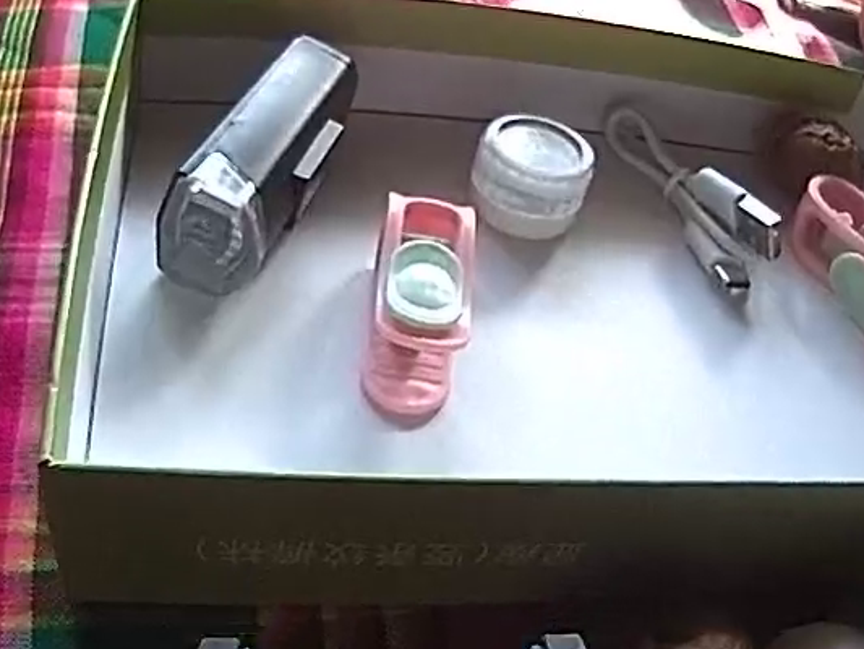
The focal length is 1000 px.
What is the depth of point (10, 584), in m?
0.155
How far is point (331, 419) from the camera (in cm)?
18.6
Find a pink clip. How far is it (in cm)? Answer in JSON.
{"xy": [430, 242], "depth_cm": 19.7}
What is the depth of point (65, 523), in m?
0.136
